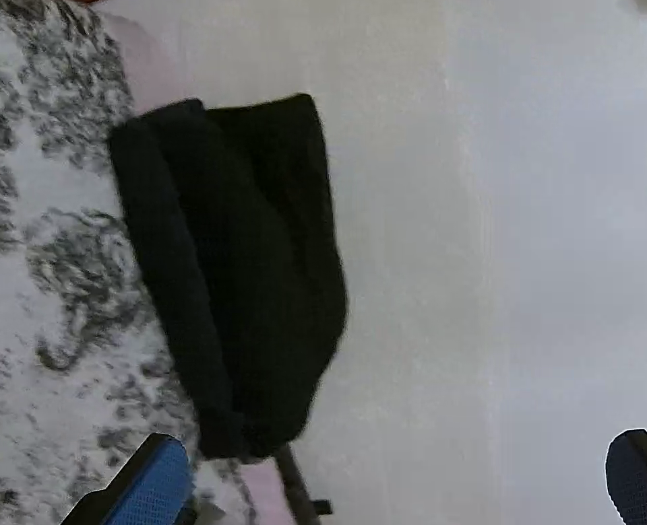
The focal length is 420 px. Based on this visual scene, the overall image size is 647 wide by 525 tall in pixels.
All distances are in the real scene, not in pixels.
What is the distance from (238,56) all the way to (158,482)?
482mm

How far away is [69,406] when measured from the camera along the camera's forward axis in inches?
9.45

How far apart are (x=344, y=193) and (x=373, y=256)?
0.080 meters

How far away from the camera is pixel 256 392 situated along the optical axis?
15.76 inches

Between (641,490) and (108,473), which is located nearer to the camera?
(641,490)

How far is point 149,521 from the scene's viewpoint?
0.077 meters

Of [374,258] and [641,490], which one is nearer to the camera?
[641,490]

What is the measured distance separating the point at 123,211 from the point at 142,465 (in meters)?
0.288

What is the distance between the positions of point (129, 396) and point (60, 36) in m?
0.287

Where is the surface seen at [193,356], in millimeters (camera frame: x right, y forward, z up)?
(-118, 369, -82)

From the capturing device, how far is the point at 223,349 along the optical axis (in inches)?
15.32

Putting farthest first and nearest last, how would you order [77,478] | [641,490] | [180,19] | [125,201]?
[180,19] → [125,201] → [77,478] → [641,490]

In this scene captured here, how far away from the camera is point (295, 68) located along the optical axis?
0.457m

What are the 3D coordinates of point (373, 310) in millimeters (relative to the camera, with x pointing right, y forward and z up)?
(59, 509, -57)

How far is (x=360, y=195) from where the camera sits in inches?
18.86

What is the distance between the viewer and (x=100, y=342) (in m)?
0.283

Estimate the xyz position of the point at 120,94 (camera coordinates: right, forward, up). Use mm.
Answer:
(-187, 338, 150)

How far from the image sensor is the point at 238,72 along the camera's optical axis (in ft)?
1.540

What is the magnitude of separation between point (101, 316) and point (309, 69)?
0.336 meters

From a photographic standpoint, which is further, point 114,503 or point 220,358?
point 220,358

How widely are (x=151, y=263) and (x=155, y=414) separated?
125 millimetres

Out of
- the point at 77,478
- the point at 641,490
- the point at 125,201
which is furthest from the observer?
the point at 125,201

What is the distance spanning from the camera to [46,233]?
24.5 centimetres
